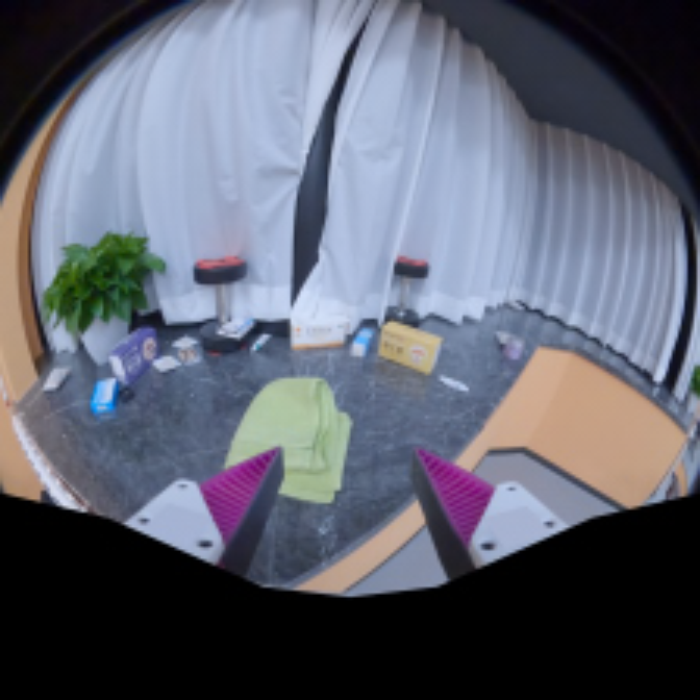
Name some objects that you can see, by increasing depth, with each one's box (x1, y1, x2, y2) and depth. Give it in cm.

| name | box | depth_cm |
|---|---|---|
| green towel | [225, 378, 353, 503] | 47.4 |
| purple box | [109, 328, 159, 384] | 54.6 |
| black red stool | [194, 256, 247, 353] | 65.5 |
| small white box | [153, 356, 181, 372] | 65.9 |
| white curtain | [294, 0, 534, 328] | 77.6 |
| yellow box | [378, 322, 444, 375] | 78.4 |
| small white box | [291, 316, 350, 350] | 85.2 |
| black red stool | [384, 256, 428, 328] | 92.3 |

